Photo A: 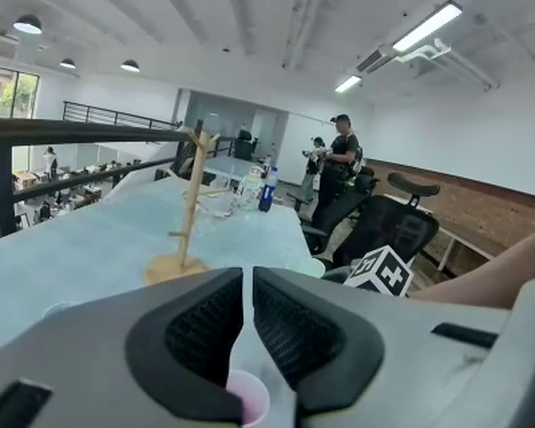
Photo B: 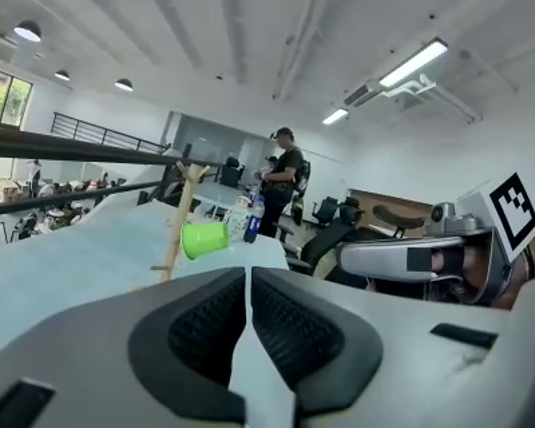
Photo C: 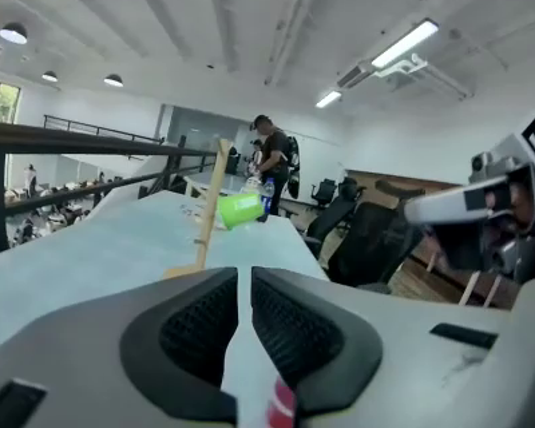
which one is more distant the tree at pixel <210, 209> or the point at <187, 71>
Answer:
The point at <187, 71>
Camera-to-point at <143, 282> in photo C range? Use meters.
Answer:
Approx. 0.41 m
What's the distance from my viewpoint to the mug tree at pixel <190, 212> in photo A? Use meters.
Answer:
Approx. 0.41 m
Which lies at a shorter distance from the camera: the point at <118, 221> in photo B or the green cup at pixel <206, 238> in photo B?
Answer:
The green cup at pixel <206, 238> in photo B
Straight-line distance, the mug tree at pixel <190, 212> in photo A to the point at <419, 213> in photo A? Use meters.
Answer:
Approx. 1.32 m
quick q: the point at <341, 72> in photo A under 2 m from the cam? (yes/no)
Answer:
No
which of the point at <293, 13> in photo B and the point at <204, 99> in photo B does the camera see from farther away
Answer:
The point at <204, 99> in photo B
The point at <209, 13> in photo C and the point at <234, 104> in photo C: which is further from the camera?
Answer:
The point at <234, 104> in photo C
